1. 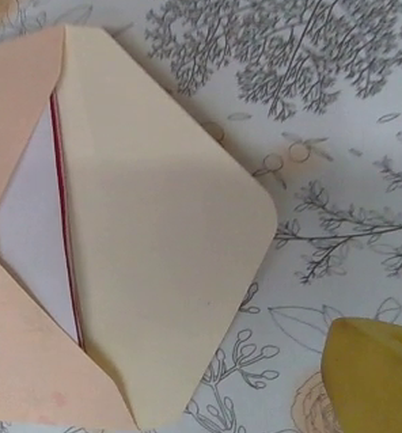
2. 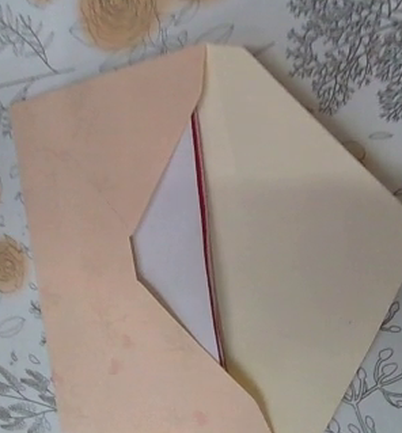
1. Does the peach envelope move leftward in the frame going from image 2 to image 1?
yes
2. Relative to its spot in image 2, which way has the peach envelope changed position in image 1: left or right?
left
